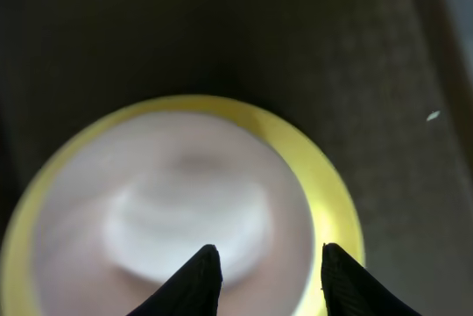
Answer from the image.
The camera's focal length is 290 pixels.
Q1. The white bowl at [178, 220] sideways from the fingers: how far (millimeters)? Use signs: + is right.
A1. -52

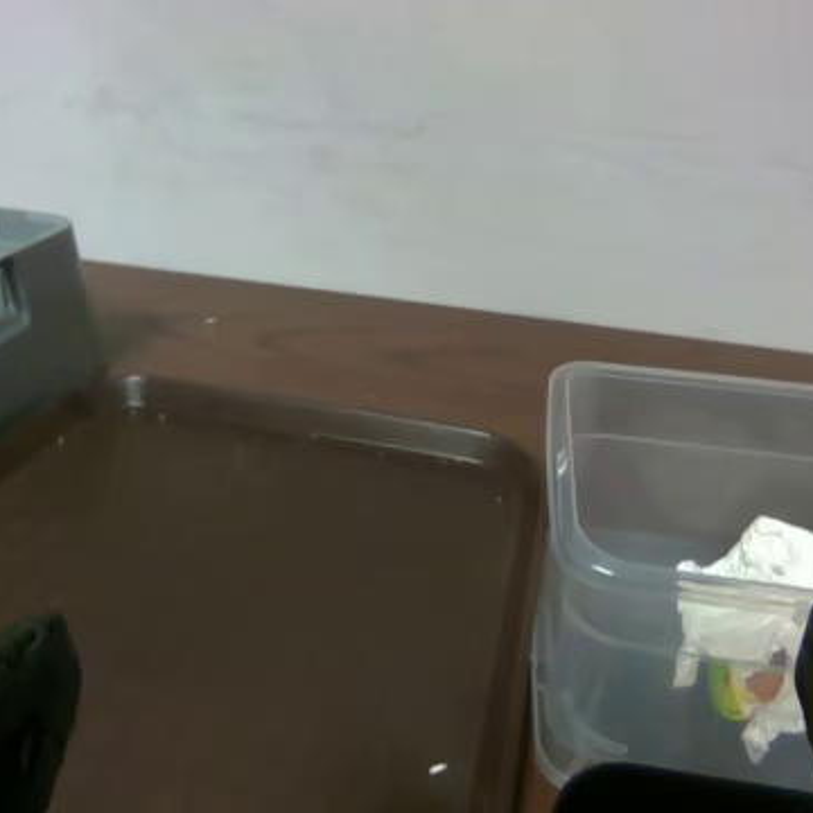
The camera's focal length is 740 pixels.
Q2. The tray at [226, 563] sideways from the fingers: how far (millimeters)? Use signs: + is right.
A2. -93

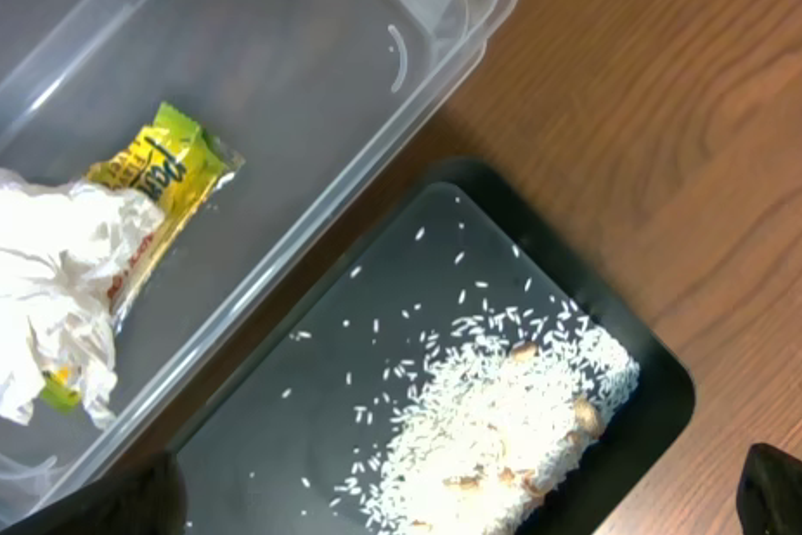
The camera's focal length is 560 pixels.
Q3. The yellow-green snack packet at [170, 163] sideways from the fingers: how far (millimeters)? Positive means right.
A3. -124

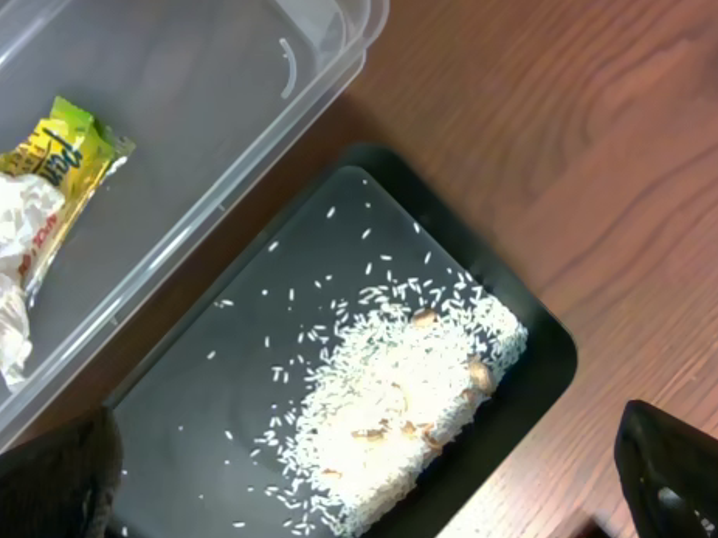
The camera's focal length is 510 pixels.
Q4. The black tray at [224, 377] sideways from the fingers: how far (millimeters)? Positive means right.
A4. -78

